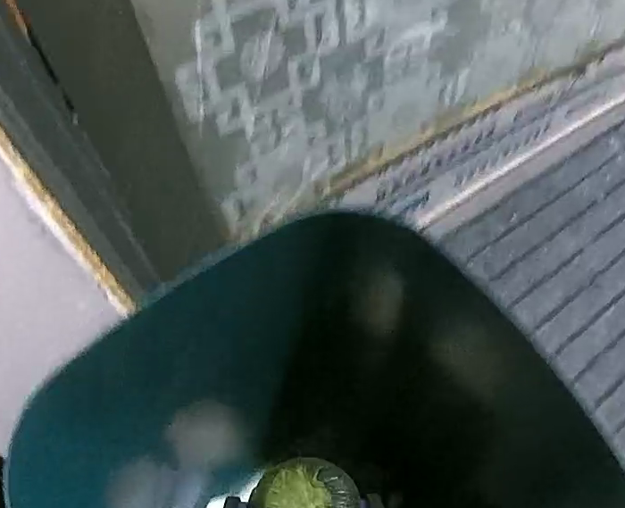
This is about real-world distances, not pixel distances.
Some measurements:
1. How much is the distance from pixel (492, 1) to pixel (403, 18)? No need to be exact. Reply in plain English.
Straight line: 95 millimetres.
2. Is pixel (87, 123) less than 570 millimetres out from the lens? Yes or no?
Yes
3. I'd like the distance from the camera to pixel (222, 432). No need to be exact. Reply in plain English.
368 millimetres from the camera.
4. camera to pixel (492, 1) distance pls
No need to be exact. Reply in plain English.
383 millimetres, roughly.
